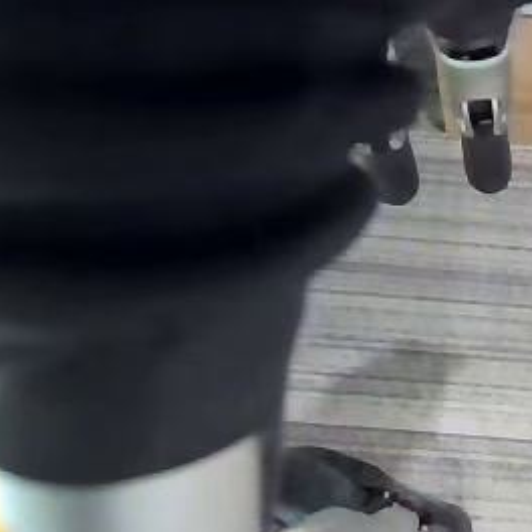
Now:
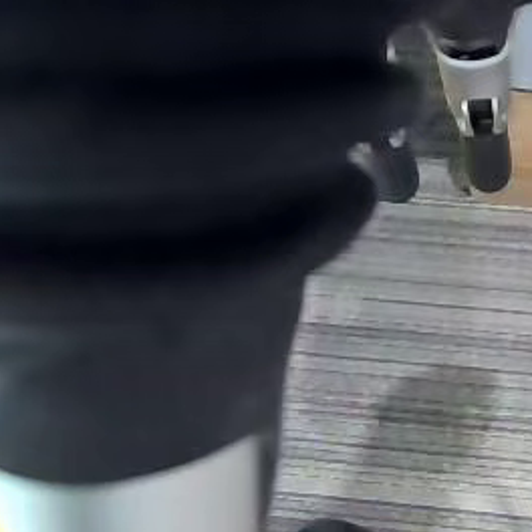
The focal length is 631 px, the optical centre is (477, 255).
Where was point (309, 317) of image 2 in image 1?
hidden
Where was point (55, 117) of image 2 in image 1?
on the gripper
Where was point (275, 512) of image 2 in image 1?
hidden
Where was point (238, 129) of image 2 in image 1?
on the gripper
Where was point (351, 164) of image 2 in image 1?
on the gripper
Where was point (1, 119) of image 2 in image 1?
on the gripper
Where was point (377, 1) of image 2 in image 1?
on the gripper
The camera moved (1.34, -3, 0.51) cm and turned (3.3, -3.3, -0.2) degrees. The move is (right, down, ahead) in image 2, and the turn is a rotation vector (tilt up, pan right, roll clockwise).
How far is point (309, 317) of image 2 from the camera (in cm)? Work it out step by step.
In image 1: hidden, so can't triangulate
Depth ≈ 61.4 cm
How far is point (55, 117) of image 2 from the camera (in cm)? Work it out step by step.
In image 1: it moves with the camera, so can't triangulate
Depth ≈ 4.8 cm
